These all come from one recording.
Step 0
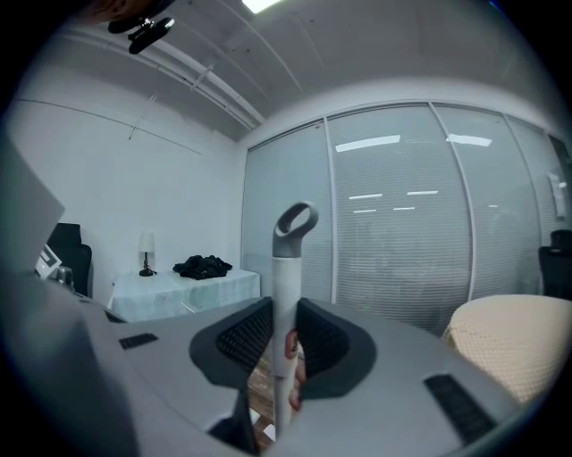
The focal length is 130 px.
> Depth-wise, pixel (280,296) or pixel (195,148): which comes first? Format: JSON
{"result": "pixel (280,296)"}
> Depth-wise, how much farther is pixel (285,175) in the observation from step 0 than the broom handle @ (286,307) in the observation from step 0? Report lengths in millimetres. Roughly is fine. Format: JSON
{"result_mm": 1238}
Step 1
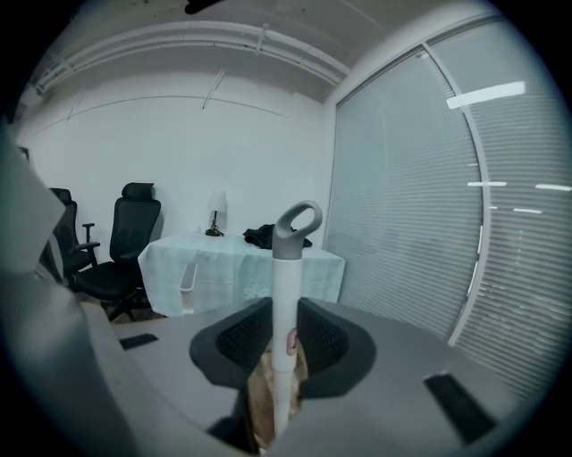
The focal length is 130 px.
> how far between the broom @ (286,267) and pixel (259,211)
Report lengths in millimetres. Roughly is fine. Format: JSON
{"result_mm": 1198}
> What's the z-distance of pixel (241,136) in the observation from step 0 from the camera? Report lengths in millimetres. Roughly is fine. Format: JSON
{"result_mm": 1796}
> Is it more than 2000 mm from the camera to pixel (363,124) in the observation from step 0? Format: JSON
{"result": false}
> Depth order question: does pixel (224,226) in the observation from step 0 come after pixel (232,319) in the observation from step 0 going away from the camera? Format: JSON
{"result": true}
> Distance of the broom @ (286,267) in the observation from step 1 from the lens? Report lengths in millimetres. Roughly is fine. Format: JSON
{"result_mm": 100}
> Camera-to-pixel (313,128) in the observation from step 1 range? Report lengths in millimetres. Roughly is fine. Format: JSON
{"result_mm": 1345}
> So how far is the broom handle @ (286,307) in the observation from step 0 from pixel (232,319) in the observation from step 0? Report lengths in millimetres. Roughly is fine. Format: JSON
{"result_mm": 44}
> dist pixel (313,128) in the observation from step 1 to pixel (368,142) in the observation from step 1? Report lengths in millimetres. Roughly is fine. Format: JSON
{"result_mm": 817}
